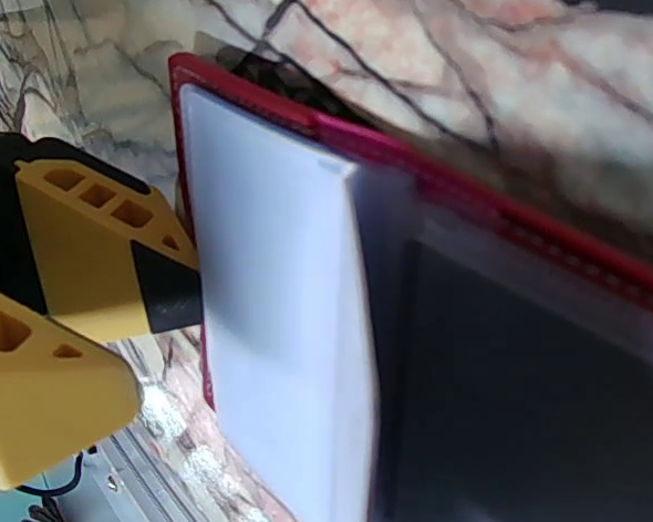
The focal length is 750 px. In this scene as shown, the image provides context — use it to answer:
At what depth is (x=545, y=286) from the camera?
0.087 m

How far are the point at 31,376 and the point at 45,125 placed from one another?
0.727ft

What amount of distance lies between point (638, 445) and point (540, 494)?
2.1 cm

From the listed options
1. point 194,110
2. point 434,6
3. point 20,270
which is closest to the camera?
point 434,6

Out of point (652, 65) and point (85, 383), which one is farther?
point (85, 383)

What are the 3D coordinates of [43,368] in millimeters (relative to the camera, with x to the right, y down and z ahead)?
(-56, 23, 140)

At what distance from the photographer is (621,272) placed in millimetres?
79

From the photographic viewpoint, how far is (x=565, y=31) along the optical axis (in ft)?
0.272

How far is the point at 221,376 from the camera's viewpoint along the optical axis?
0.186 m

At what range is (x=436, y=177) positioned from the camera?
105mm

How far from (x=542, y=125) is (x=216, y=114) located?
2.92 inches

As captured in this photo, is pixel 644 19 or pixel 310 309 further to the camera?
pixel 310 309

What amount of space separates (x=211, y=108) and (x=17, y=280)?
10.1cm

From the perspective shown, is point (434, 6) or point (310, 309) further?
point (310, 309)

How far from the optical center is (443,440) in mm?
112

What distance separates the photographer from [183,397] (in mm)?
248

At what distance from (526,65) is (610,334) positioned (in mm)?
35

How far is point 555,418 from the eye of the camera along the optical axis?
0.300ft

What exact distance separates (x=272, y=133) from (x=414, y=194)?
3.4cm

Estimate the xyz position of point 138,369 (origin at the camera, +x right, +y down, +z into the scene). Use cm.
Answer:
(-7.5, 4.5, 29.0)

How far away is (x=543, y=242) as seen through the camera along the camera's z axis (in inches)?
3.48

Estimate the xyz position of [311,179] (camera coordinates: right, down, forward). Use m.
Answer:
(-0.003, -0.013, 0.123)

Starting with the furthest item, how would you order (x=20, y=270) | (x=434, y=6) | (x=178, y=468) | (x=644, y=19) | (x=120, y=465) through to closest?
(x=120, y=465), (x=178, y=468), (x=20, y=270), (x=434, y=6), (x=644, y=19)
